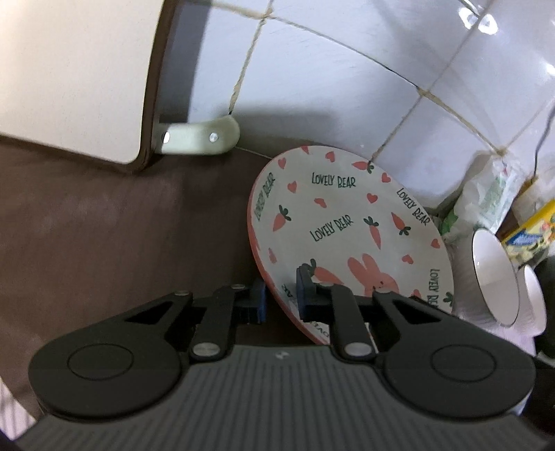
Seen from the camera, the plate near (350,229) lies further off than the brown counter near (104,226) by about 73 mm.
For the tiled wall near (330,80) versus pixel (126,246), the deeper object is the tiled wall near (330,80).
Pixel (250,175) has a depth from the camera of 229 mm.
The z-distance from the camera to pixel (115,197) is 167 mm.
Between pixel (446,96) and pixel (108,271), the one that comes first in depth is pixel (108,271).
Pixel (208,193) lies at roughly 201 mm from the camera.
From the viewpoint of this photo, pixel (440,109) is 198 mm away.
